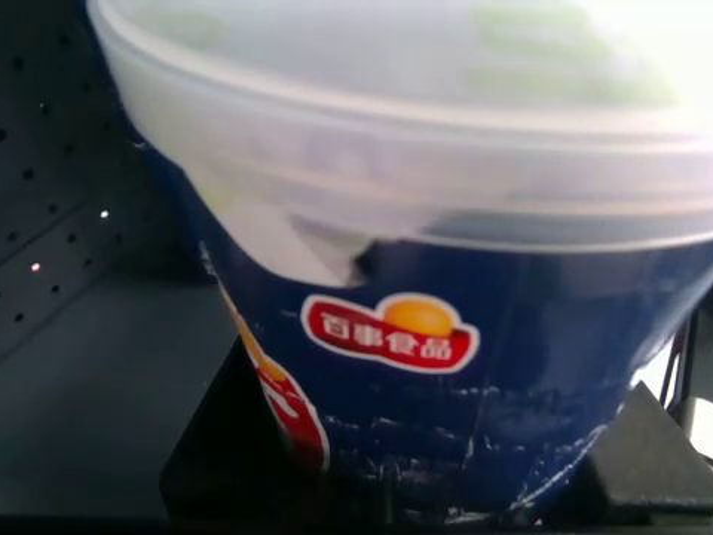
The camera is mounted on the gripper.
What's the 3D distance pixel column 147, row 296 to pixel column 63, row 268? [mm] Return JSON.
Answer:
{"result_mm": 50}
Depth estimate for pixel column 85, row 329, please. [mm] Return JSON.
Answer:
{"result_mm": 299}
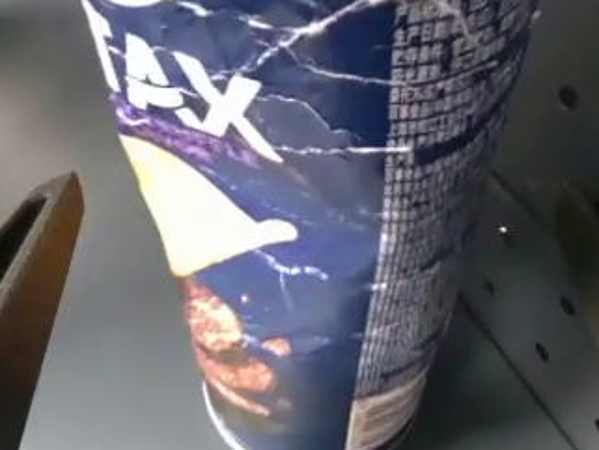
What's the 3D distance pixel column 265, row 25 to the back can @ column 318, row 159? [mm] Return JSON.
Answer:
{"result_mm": 22}
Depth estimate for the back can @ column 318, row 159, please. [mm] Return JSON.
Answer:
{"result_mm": 85}
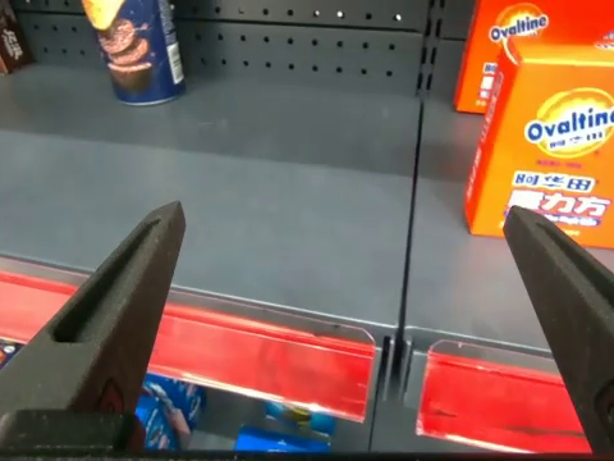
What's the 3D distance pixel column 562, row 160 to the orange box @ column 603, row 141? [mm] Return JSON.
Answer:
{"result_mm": 19}
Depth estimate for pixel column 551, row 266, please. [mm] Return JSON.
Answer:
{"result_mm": 97}
